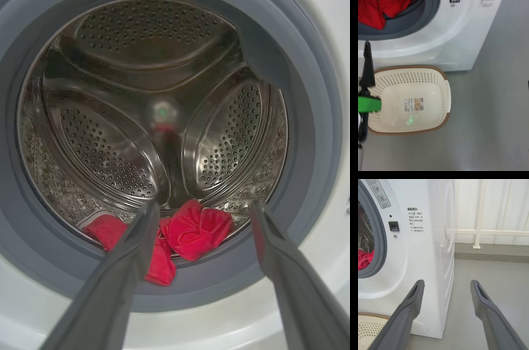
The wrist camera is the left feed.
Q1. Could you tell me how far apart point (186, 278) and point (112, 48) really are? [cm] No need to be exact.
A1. 39cm

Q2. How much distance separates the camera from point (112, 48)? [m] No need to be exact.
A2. 0.42m

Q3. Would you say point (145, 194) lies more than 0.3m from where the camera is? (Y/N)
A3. Y

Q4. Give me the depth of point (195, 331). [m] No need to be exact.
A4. 0.29m

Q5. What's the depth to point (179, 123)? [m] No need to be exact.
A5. 0.52m

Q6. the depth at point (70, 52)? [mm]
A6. 418mm

